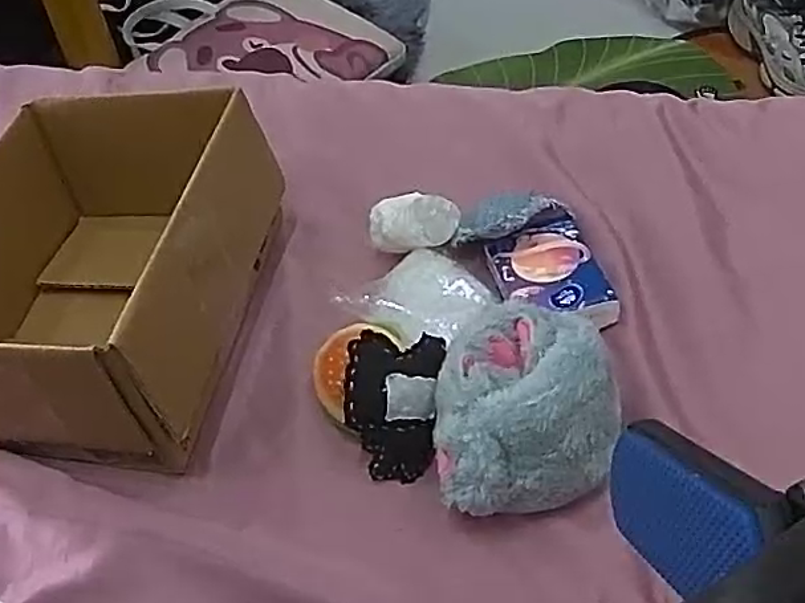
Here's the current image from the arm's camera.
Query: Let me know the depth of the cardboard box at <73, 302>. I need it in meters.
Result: It's 0.592 meters away.
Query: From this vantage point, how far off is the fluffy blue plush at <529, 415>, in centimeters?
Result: The fluffy blue plush at <529, 415> sits about 39.7 centimeters away.
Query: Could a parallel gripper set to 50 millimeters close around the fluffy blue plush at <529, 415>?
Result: Nope.
